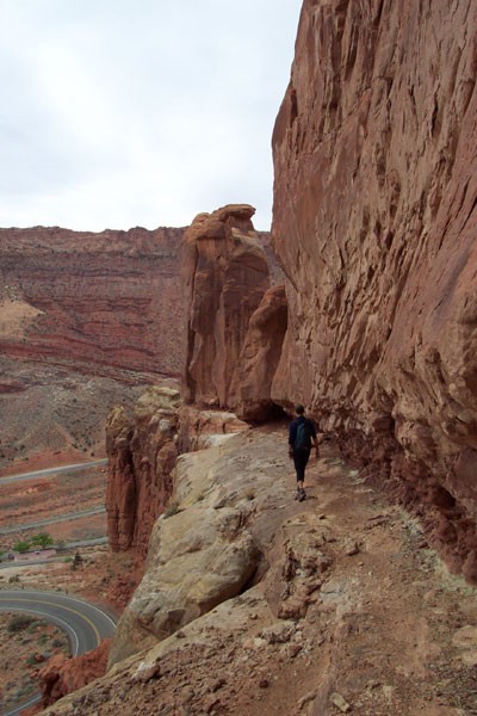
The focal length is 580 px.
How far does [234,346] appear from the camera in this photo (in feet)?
74.5

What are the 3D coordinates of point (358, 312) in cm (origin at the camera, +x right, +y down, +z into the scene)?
(188, -72, 906)

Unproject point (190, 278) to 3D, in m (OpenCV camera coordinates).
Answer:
(-2.05, -3.37, 24.56)

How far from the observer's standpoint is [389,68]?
26.6 ft

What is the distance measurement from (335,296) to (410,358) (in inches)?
195

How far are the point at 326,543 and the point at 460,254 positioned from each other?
358 cm

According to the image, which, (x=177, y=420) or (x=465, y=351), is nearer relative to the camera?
(x=465, y=351)

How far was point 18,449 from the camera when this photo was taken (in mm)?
57594

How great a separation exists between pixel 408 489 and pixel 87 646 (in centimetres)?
1803

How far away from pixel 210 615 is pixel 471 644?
306 centimetres

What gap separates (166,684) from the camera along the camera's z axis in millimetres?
5371

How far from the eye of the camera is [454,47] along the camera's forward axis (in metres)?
5.51

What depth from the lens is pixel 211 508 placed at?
10008 millimetres

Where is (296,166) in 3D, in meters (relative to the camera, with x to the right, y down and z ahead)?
(1.29, -4.26, 12.87)

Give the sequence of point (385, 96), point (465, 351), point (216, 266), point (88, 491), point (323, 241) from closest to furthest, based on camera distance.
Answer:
point (465, 351)
point (385, 96)
point (323, 241)
point (216, 266)
point (88, 491)

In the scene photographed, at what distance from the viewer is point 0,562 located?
111 feet

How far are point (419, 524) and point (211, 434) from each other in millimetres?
13895

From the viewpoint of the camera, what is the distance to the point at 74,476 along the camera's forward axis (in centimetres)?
5022

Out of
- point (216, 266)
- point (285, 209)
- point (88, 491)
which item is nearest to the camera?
point (285, 209)

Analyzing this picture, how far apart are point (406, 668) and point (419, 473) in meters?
2.60

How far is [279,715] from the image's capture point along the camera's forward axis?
14.5ft

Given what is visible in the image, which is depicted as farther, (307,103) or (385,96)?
(307,103)

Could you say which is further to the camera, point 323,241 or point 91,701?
point 323,241
